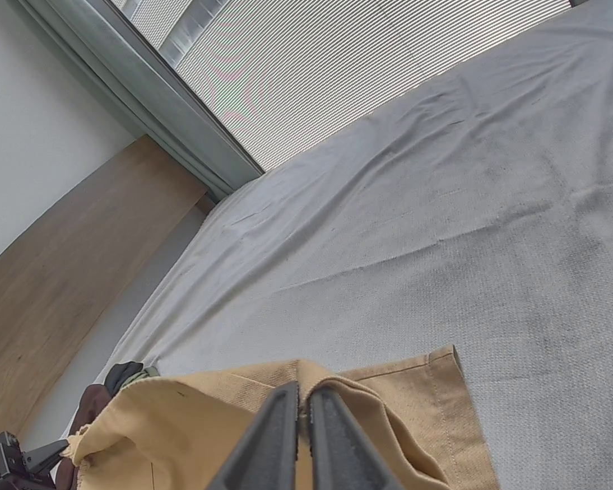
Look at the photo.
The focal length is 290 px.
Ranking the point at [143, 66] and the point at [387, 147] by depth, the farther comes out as the point at [143, 66].
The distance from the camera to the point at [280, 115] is 41.4 inches.
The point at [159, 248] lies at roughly 42.1 inches from the camera.
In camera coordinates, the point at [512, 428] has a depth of 5.4 inches.
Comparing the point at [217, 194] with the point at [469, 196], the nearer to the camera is the point at [469, 196].
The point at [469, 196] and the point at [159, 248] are 42.6 inches apart.
